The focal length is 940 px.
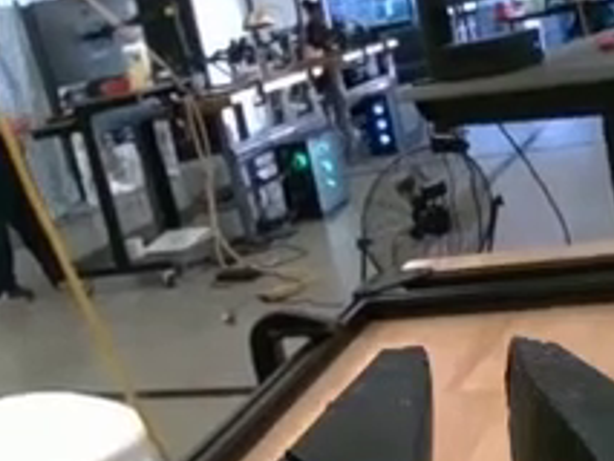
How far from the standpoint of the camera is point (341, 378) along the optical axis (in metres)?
0.701

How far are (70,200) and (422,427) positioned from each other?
5.001 m

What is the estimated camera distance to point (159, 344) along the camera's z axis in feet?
11.379

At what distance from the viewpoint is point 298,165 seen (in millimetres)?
4747

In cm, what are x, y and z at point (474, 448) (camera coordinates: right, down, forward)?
(10.0, 12.9, 55.1)

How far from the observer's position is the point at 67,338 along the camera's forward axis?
3818 millimetres

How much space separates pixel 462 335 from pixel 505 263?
0.123 meters

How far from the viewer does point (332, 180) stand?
475.2cm

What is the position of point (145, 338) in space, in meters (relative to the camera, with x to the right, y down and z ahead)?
(-0.598, 0.404, 3.581)

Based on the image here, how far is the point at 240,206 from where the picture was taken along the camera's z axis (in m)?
4.607

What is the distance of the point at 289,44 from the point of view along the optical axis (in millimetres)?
4917

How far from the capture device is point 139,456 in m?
1.263

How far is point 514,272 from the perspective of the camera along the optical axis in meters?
0.822

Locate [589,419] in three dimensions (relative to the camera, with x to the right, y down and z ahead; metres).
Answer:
(0.025, 0.017, 0.082)
